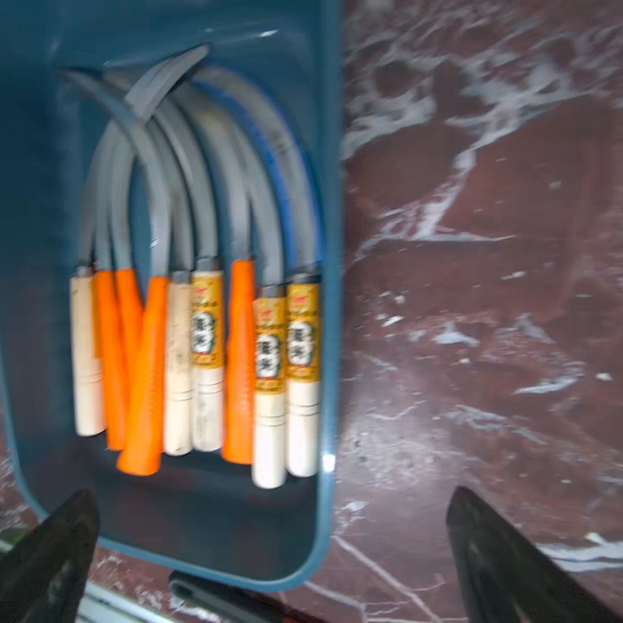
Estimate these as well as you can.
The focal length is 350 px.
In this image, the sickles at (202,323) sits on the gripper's left.
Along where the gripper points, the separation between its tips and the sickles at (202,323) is sixteen centimetres.
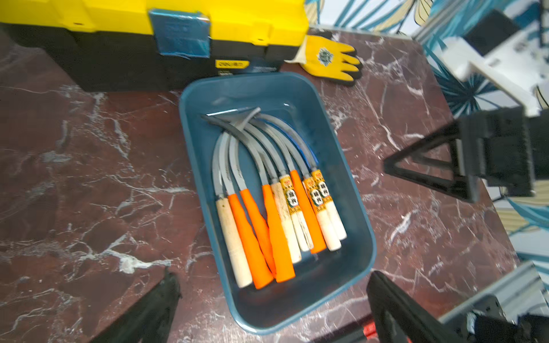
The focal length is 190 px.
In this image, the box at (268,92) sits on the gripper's left.
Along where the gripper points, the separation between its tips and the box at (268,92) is thirty-four centimetres.
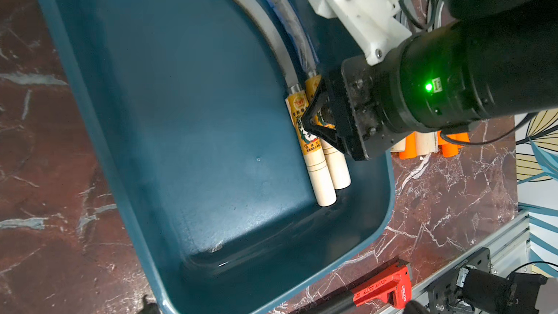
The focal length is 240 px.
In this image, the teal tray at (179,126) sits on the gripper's left.
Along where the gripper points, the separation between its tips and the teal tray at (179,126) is sixteen centimetres.
